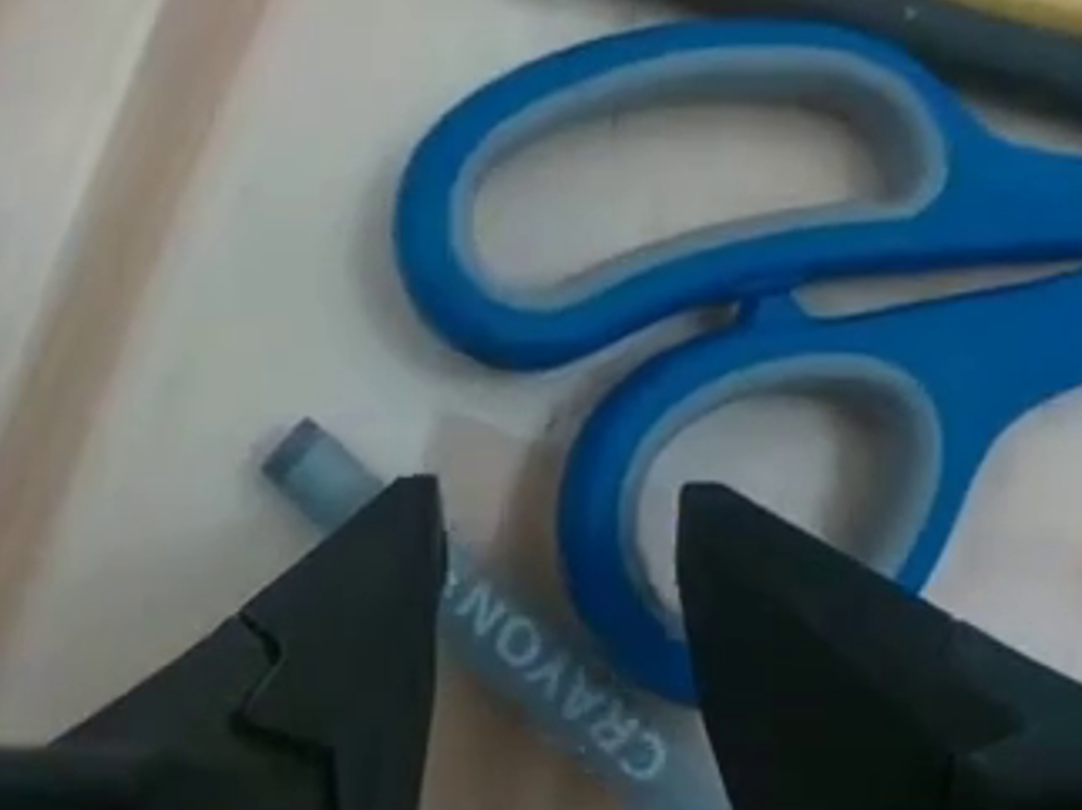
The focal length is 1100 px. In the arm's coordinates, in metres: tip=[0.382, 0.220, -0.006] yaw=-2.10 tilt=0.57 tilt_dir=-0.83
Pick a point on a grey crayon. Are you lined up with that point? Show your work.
Grey crayon: at (532, 667)
Going straight down, the gripper lands at: (558, 521)
Error right in the picture ≈ -0.003 m
Error up in the picture ≈ -0.015 m
Picture right, in the arm's axes = (cos(yaw), sin(yaw)) = (cos(-2.10), sin(-2.10)) = (-0.505, -0.863)
Picture up, in the arm's axes = (-sin(yaw), cos(yaw)) = (0.863, -0.505)
Move = error right × picture right + error up × picture up = -0.003 × (-0.505, -0.863) + (-0.015) × (0.863, -0.505) = (-0.011, 0.010) m
New position = tip + move = (0.382, 0.220) + (-0.011, 0.010) = (0.371, 0.230) m
Length of the move = √((-0.011)² + 0.010²) = 0.015 m
Lined up (within 0.02 m)? 0.015 < 0.02, so yes
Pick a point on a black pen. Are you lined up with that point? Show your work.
Black pen: at (892, 11)
Going straight down, the gripper lands at: (558, 521)
Error right in the picture ≈ 0.044 m
Error up in the picture ≈ 0.062 m
Picture right, in the arm's axes = (cos(yaw), sin(yaw)) = (cos(-2.10), sin(-2.10)) = (-0.505, -0.863)
Picture up, in the arm's axes = (-sin(yaw), cos(yaw)) = (0.863, -0.505)
Move = error right × picture right + error up × picture up = 0.044 × (-0.505, -0.863) + 0.062 × (0.863, -0.505) = (0.031, -0.069) m
New position = tip + move = (0.382, 0.220) + (0.031, -0.069) = (0.413, 0.151) m
Length of the move = √(0.031² + (-0.069)²) = 0.076 m
Lined up (within 0.02 m)? 0.076 ≥ 0.02, so no
